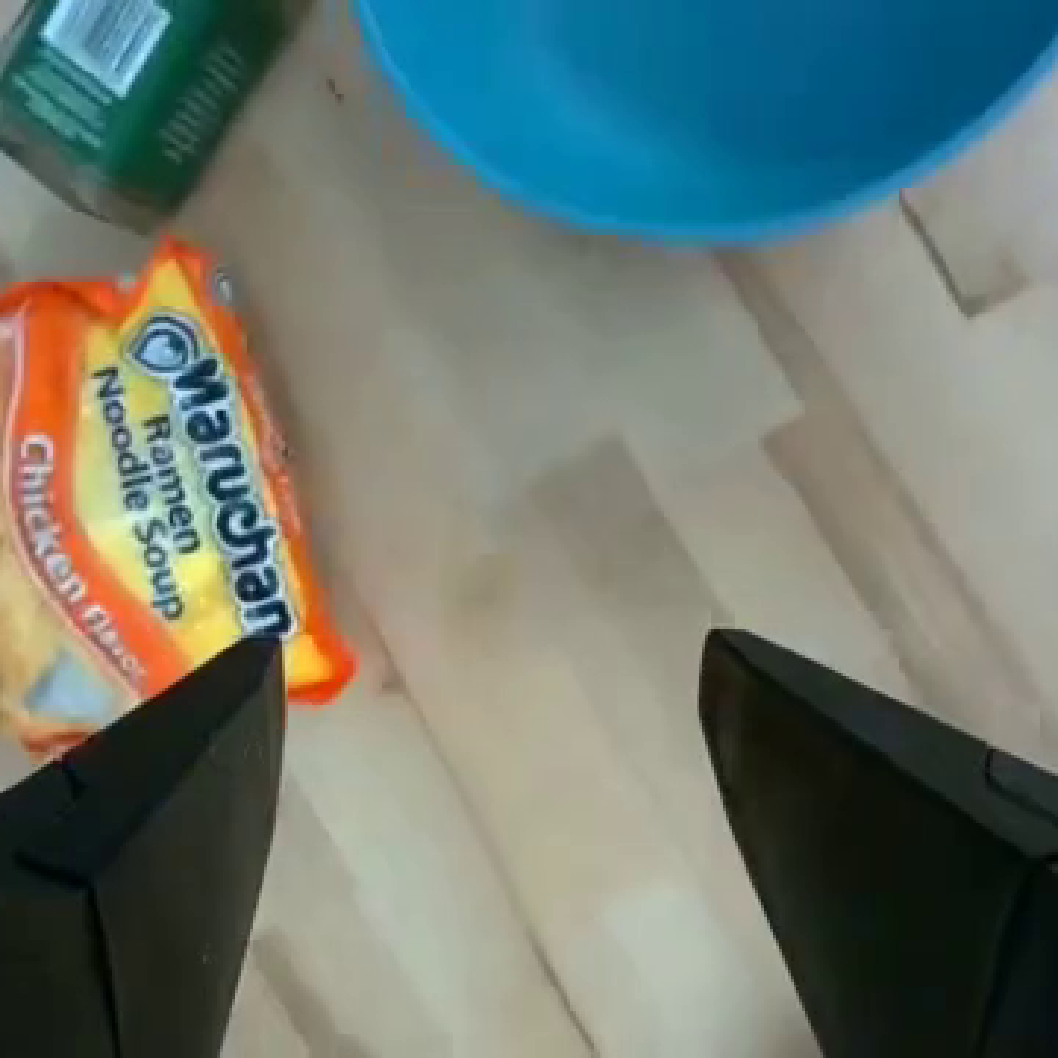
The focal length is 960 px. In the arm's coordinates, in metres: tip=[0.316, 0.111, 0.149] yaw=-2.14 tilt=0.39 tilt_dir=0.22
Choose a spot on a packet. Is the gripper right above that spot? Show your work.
Packet: pixel (107, 515)
Spot straight below the gripper: (629, 542)
Offset right in the image ≈ -0.132 m
Offset up in the image ≈ 0.007 m
Image right, in the arm's axes = (cos(yaw), sin(yaw)) = (cos(-2.14), sin(-2.14)) = (-0.539, -0.842)
Image up, in the arm's axes = (-sin(yaw), cos(yaw)) = (0.842, -0.539)
Move = offset right · image right + offset up · image up = -0.132 · (-0.539, -0.842) + 0.007 · (0.842, -0.539) = (0.077, 0.107) m
Goal = tip + move = (0.316, 0.111) + (0.077, 0.107) = (0.393, 0.218) m
Distance to move = √(0.077² + 0.107²) = 0.132 m
Lined up (within 0.02 m)? 0.132 ≥ 0.02, so no
